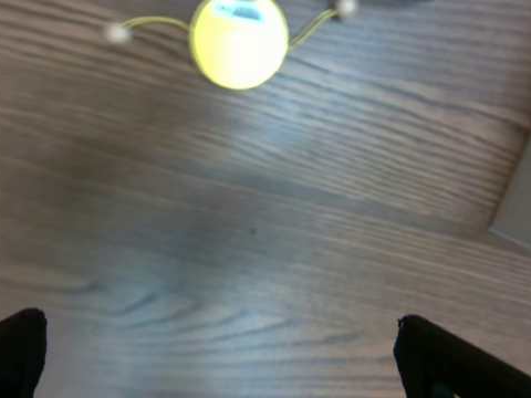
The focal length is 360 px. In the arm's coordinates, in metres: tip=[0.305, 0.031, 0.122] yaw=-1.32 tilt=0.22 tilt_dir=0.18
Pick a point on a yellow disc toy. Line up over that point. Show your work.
Yellow disc toy: pixel (238, 37)
Going straight down, the gripper lands at: (218, 205)
Offset right in the image ≈ 0.009 m
Offset up in the image ≈ 0.094 m
Image right, in the arm's axes = (cos(yaw), sin(yaw)) = (cos(-1.32), sin(-1.32)) = (0.248, -0.969)
Image up, in the arm's axes = (-sin(yaw), cos(yaw)) = (0.969, 0.248)
Move = offset right * image right + offset up * image up = 0.009 * (0.248, -0.969) + 0.094 * (0.969, 0.248) = (0.093, 0.015) m
Goal = tip + move = (0.305, 0.031) + (0.093, 0.015) = (0.398, 0.046) m
Distance to move = sqrt(0.093^2 + 0.015^2) = 0.094 m
Lined up already (within 0.02 m)? 0.094 >= 0.02, so no
